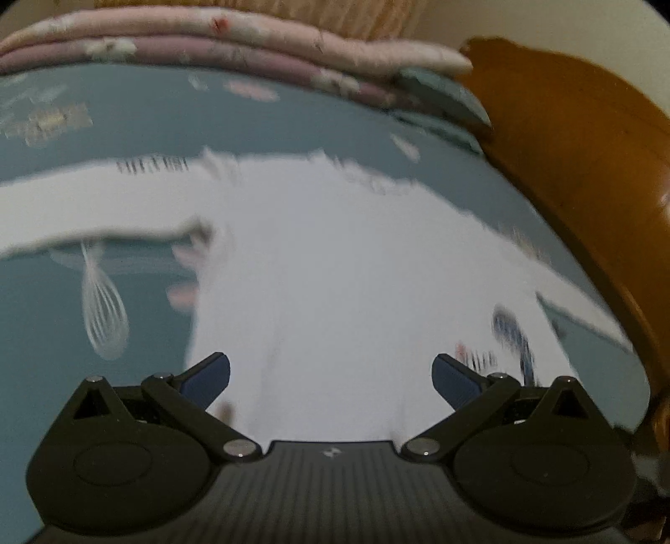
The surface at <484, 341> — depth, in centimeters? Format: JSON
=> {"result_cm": 30.6}
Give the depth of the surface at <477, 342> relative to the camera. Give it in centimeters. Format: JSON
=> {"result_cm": 30.2}
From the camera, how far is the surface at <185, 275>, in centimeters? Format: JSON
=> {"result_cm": 22.9}
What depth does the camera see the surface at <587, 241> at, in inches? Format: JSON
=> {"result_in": 26.8}
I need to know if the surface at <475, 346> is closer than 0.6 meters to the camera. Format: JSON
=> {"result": true}
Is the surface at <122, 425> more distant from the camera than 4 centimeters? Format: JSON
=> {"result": true}
